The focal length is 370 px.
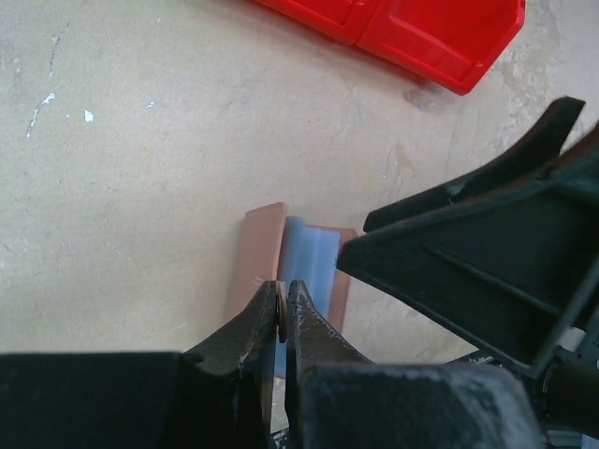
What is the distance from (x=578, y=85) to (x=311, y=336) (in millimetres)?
543

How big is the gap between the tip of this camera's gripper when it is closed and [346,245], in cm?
3.1

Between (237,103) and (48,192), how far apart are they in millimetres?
133

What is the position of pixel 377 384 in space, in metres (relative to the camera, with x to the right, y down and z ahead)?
(0.006, 0.014, 0.031)

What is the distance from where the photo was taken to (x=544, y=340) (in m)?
0.118

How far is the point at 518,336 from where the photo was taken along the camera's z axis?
0.127 m

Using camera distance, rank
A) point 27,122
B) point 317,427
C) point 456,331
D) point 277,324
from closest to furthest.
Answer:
point 317,427 < point 277,324 < point 456,331 < point 27,122

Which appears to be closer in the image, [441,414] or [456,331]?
[441,414]

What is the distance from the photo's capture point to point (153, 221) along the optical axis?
0.233 metres

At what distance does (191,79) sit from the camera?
24.9 cm

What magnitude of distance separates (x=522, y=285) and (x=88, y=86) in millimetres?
254

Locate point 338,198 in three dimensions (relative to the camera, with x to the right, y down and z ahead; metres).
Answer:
(0.027, -0.023, 0.293)

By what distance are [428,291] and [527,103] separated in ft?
1.227

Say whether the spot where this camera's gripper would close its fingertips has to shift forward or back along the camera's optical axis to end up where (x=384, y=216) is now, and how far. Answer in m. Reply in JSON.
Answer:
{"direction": "forward", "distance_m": 0.060}

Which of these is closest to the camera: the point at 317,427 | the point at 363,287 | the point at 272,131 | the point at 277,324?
the point at 317,427

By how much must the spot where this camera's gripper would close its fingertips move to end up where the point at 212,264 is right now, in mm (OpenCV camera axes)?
(-54, 0, 100)

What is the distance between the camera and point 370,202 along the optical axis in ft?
1.005

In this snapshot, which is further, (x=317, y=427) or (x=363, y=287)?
(x=363, y=287)

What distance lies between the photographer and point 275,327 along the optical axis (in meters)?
0.106

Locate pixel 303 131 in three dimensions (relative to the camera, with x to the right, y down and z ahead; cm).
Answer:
(0.0, -7.5, 28.4)

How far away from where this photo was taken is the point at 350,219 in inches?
11.72

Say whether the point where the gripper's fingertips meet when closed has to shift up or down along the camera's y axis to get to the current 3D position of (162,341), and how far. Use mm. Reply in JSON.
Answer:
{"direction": "down", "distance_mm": 48}

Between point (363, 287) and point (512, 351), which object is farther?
point (363, 287)

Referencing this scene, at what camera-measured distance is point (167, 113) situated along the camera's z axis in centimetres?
24.1

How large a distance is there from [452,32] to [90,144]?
32.3cm

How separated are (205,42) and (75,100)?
9.5 centimetres

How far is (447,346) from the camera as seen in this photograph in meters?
0.336
